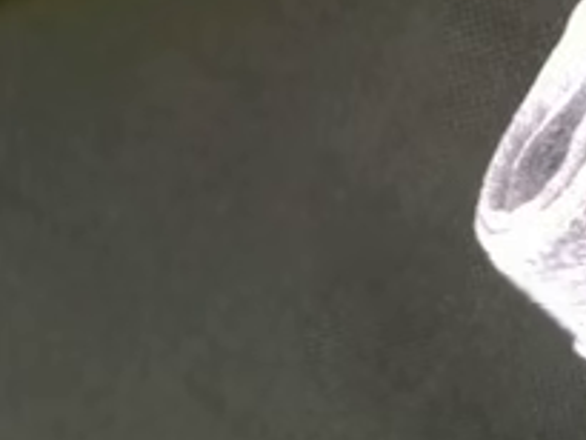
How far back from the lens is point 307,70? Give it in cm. approximately 22.9 cm
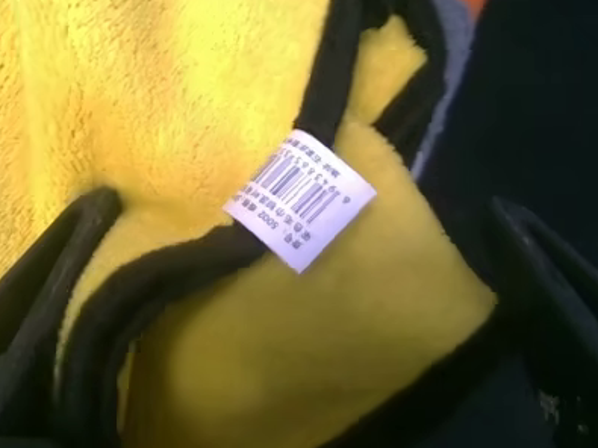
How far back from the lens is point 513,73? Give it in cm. approximately 21.0 cm
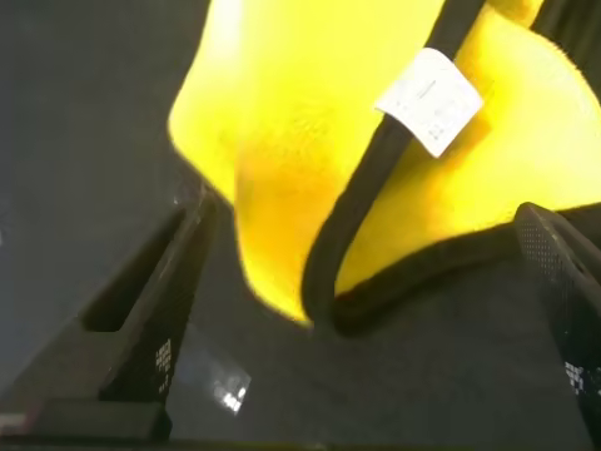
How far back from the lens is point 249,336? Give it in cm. approximately 21.3 cm
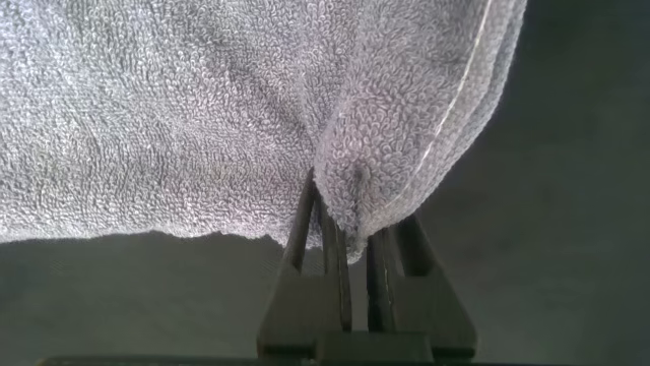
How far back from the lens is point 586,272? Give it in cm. approximately 20.1 cm
